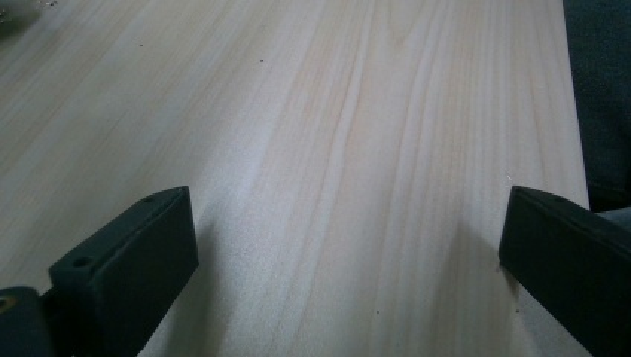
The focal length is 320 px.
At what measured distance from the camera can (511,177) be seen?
0.366 feet

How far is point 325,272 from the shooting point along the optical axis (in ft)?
0.31

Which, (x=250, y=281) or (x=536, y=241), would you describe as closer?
(x=536, y=241)

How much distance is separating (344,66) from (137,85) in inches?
3.30

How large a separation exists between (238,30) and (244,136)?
0.06 m

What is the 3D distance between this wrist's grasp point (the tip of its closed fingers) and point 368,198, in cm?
1.0

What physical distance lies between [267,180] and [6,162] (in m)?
0.09

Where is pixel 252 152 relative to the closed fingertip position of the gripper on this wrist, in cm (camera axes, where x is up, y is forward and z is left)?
(1.7, 0.1, 3.2)

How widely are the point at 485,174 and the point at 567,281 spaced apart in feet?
0.17

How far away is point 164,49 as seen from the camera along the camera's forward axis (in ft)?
0.45

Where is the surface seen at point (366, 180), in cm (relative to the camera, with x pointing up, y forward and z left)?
(-0.1, 11.0, -1.7)

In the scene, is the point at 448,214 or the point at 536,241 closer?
the point at 536,241

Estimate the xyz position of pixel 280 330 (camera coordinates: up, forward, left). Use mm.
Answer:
(-42, 89, 10)

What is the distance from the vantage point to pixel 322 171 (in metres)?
0.11

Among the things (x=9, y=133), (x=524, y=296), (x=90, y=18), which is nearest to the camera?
(x=524, y=296)

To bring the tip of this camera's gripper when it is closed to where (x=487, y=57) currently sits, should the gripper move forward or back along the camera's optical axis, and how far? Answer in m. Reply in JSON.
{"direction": "forward", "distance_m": 0.025}

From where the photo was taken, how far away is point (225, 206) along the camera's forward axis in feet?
0.34

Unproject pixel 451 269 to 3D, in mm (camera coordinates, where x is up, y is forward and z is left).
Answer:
(-27, 97, -41)

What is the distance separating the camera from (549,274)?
0.229ft

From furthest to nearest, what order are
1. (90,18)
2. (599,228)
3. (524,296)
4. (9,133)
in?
(90,18) > (9,133) > (524,296) > (599,228)

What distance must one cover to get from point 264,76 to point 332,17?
0.05 m

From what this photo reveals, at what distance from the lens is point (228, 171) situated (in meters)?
0.11

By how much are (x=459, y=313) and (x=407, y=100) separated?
3.06 inches

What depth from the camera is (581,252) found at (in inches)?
2.44

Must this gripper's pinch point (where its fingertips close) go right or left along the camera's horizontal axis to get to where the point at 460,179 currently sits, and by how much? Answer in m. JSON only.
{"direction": "right", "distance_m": 0.040}

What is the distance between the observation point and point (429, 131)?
0.12 metres

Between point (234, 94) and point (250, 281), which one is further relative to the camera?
point (234, 94)
